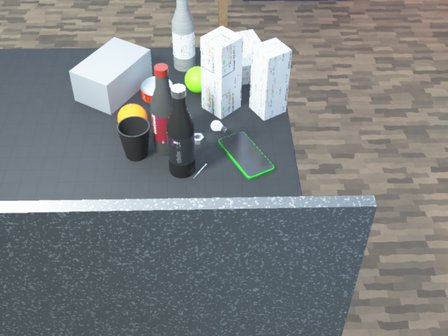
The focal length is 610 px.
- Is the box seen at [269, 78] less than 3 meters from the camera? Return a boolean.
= True
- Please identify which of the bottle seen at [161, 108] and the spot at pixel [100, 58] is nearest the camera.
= bottle seen at [161, 108]
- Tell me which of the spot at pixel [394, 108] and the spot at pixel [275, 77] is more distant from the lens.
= spot at pixel [394, 108]
